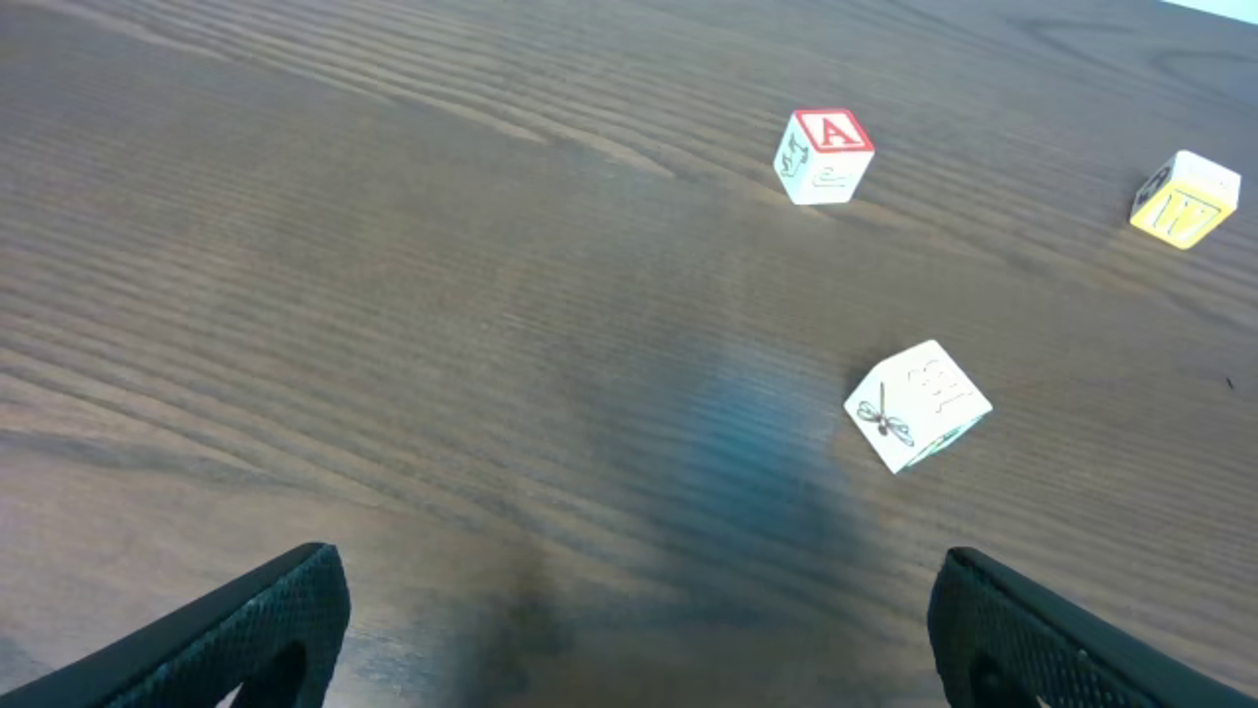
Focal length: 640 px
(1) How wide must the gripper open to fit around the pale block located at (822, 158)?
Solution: 4.3 centimetres
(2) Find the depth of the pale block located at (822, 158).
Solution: 27.6 centimetres
